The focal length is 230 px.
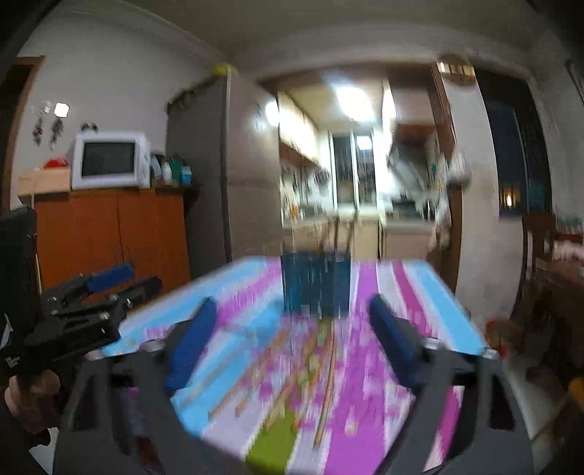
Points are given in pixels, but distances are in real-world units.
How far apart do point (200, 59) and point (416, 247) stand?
2511 millimetres

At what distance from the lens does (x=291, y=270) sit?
0.453 m

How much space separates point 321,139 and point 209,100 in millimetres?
2905

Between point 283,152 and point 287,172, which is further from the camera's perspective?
point 287,172

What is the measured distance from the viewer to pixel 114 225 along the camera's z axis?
28.56 inches

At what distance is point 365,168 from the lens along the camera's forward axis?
3.593 m

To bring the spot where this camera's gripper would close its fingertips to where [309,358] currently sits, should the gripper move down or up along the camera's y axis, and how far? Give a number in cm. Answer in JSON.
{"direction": "down", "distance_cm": 15.0}

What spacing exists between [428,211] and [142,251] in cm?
221.9

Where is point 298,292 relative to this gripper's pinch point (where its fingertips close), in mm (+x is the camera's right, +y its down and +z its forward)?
(10, 69, 328)

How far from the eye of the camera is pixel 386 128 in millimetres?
2396

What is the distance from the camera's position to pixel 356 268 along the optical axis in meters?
0.800

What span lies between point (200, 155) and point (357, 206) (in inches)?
120.62

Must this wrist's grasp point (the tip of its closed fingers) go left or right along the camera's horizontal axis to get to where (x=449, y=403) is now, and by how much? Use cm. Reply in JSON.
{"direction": "right", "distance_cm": 19.7}

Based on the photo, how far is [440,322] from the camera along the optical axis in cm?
37.0

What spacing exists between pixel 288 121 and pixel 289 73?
0.828 m

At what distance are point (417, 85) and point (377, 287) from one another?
6.210 ft

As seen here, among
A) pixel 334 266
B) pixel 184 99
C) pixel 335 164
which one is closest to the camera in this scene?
pixel 334 266

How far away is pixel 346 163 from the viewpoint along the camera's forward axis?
3665 millimetres

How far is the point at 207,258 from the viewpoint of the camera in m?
1.206

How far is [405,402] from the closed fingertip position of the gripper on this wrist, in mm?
230

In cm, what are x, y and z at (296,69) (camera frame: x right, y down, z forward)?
(3.1, -142.7, 146.3)

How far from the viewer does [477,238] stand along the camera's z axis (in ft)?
3.950

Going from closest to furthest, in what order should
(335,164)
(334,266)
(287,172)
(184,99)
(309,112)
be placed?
(334,266)
(184,99)
(309,112)
(287,172)
(335,164)

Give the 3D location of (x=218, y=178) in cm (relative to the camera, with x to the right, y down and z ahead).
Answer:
(-38.9, -32.9, 109.7)

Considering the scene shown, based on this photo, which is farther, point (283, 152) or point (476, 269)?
point (283, 152)

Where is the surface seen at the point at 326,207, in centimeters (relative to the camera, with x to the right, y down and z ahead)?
(57.3, -57.9, 376.9)

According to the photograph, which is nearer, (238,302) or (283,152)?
(238,302)
